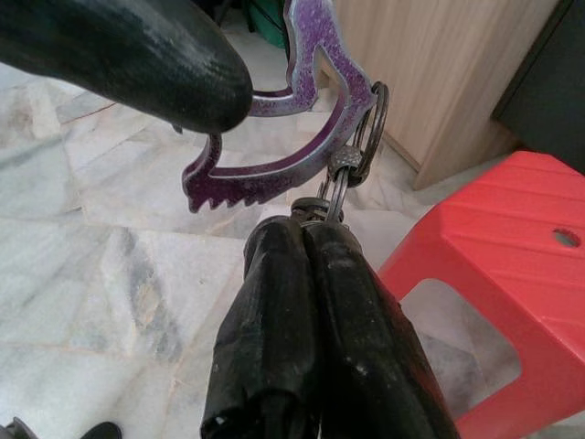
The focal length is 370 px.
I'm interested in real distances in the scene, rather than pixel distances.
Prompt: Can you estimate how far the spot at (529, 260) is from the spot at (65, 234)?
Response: 1.022 meters

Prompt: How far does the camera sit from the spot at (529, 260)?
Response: 0.442 meters

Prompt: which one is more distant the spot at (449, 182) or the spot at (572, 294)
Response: the spot at (449, 182)

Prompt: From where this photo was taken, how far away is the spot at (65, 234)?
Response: 0.960 meters

